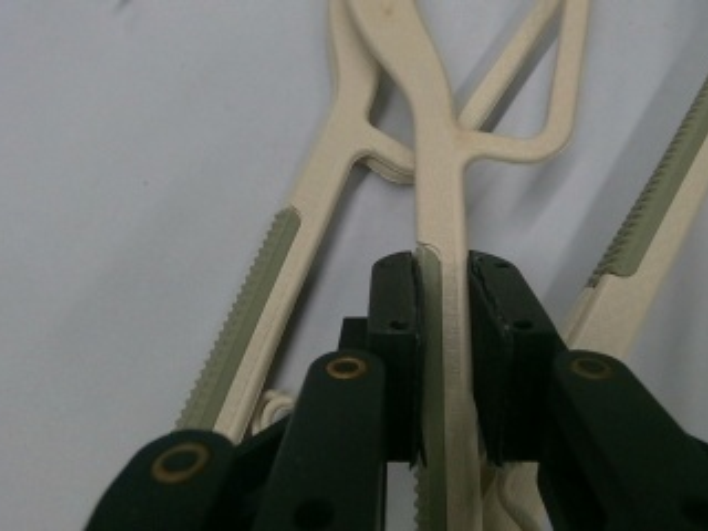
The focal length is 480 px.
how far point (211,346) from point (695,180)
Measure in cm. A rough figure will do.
approx. 13 centimeters
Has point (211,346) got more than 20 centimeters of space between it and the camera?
nope
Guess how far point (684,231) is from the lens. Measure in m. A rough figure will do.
approx. 0.11 meters
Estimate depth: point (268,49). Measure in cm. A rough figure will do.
approx. 14 centimeters
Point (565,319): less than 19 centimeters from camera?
yep
